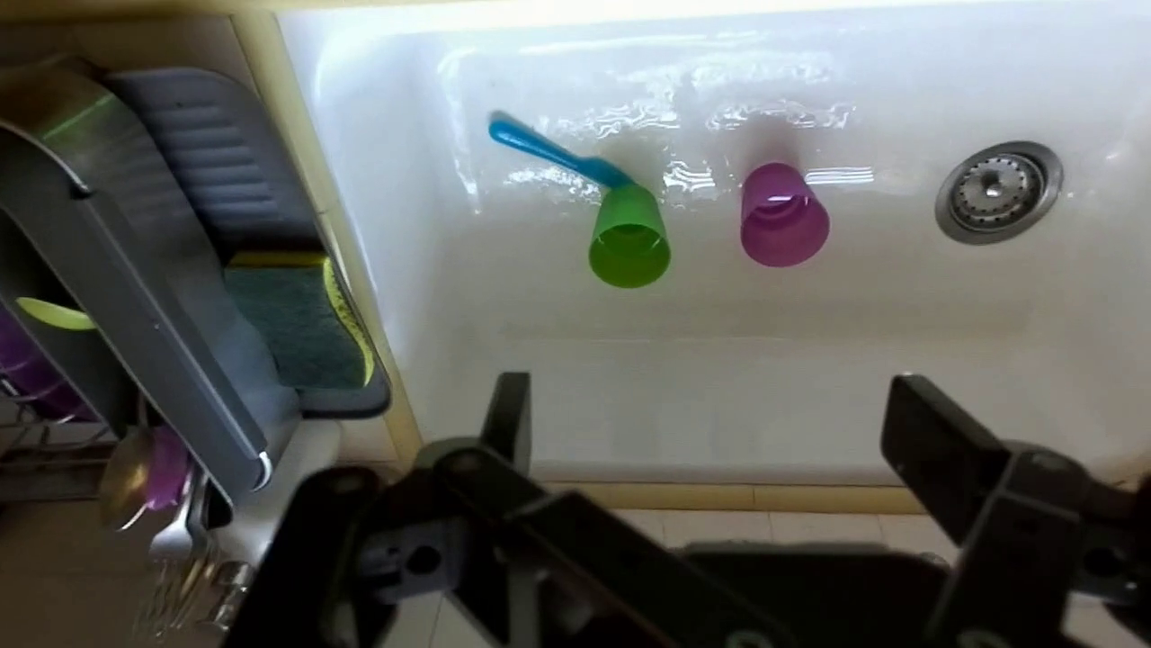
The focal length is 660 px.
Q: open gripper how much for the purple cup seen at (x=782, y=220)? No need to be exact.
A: ~7 centimeters
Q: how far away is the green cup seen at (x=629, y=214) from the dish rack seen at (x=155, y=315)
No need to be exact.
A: ~39 centimeters
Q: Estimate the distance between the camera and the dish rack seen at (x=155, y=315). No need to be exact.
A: ~39 centimeters
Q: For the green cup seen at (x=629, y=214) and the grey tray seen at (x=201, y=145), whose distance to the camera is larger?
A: the green cup
